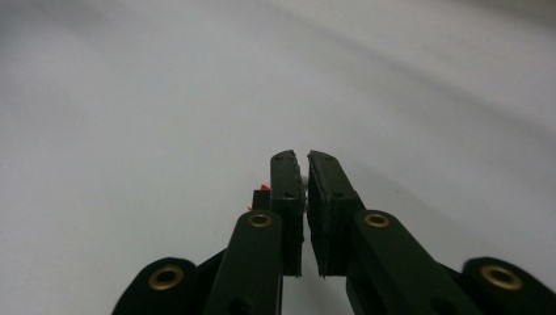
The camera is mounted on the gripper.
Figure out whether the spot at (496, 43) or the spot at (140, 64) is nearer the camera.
The spot at (496, 43).

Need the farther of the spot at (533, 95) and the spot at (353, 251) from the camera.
The spot at (533, 95).

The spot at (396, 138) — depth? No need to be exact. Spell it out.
Five inches.

